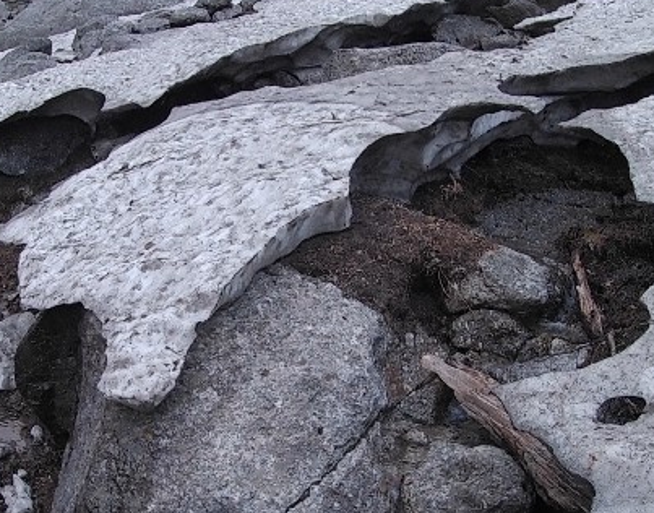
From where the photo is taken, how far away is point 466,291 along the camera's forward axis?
6.58 m

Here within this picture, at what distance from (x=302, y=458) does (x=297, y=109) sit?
3631 mm

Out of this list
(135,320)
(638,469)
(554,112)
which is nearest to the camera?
(638,469)

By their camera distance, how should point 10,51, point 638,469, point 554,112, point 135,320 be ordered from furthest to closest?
1. point 10,51
2. point 554,112
3. point 135,320
4. point 638,469

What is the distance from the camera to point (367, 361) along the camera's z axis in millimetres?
5909

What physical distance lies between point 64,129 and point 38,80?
2.26 ft

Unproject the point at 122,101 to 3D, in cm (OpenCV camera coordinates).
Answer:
(-194, -146, 946)

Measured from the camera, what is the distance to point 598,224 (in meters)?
7.54

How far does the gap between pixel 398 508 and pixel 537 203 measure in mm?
3422

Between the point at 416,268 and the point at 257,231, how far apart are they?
1.13m

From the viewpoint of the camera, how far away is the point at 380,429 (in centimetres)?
570

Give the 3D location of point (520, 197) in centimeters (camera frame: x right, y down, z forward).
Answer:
(155, -47, 807)

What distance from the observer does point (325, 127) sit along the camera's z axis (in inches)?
301

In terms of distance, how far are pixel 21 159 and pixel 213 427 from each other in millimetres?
5150

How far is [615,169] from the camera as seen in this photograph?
26.5ft

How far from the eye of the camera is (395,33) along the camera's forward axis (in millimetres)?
11376

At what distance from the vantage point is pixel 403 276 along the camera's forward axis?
6666 millimetres

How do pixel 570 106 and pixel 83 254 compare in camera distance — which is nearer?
pixel 83 254

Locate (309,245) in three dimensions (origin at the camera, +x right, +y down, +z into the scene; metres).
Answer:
(-0.12, -0.07, 6.69)

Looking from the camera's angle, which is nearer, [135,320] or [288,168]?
[135,320]

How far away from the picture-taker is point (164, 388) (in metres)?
5.42

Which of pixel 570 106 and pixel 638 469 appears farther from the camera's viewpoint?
pixel 570 106

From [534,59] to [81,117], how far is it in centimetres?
436
